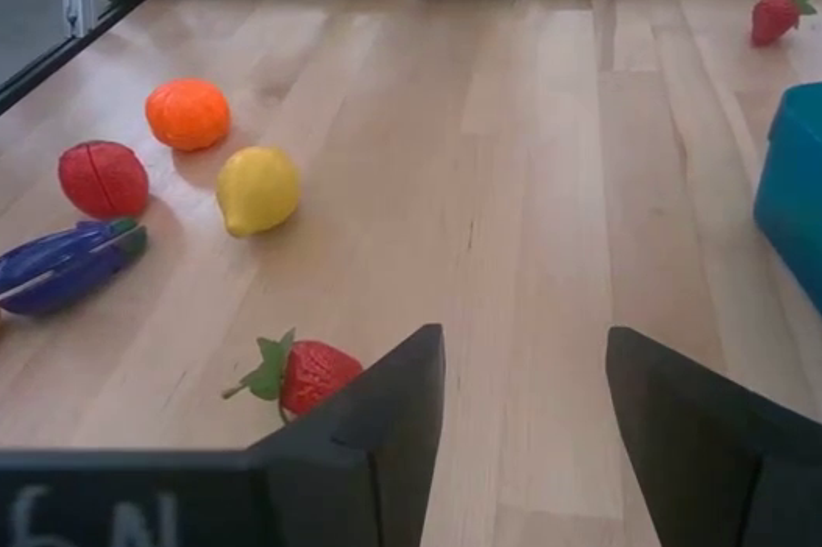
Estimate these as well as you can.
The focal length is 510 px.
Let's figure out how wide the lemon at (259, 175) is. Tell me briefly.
Probably around 4.3 centimetres.

